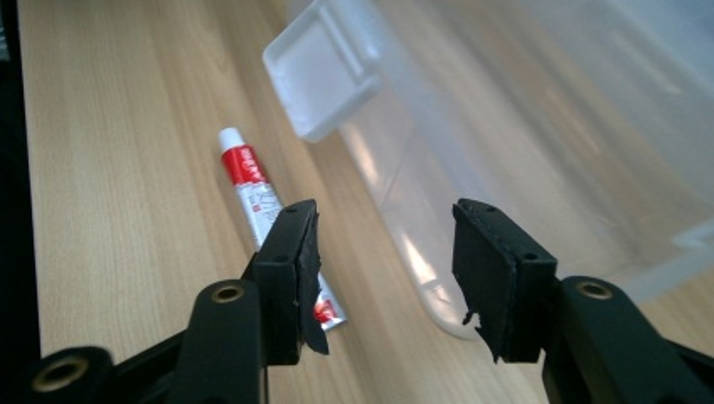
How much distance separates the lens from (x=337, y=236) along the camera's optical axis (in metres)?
0.221

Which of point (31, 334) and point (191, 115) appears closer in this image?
point (31, 334)

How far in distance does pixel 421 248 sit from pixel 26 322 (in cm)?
20.9

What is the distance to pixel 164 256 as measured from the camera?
0.198 meters

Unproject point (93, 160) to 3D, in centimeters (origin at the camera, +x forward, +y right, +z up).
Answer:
(22.0, -15.9, 2.5)

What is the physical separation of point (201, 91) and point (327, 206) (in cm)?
12.7

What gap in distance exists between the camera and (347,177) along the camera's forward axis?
243 mm

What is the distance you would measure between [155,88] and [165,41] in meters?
0.051

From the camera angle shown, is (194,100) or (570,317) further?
(194,100)

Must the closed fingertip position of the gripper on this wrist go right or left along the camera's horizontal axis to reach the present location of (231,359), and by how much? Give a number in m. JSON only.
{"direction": "left", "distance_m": 0.027}

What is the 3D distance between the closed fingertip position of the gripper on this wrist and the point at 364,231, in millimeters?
114

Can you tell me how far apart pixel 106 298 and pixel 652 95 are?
0.457 meters

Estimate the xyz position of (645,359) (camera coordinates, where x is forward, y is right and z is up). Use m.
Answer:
(0.052, 0.041, -0.022)

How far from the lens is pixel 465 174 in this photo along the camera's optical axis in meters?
0.260

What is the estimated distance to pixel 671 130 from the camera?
318 millimetres

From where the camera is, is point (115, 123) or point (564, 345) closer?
point (564, 345)

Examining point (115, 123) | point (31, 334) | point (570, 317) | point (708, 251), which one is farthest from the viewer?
point (708, 251)

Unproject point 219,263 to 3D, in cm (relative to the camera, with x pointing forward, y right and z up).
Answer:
(20.1, -7.5, -3.4)

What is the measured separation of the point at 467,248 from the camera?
3.63 inches

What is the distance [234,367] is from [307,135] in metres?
0.141

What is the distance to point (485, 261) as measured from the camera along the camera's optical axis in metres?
0.082

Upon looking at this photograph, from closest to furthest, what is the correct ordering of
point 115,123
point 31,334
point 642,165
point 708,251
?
point 31,334 < point 115,123 < point 708,251 < point 642,165

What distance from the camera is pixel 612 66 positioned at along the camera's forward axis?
1.155ft

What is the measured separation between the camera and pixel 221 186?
0.737 feet

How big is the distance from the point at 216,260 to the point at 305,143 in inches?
3.82

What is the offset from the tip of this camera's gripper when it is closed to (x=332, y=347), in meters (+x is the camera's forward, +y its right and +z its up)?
(0.077, -0.021, -0.069)

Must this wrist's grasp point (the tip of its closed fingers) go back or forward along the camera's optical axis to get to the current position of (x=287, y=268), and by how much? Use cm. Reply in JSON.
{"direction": "back", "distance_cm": 4.1}
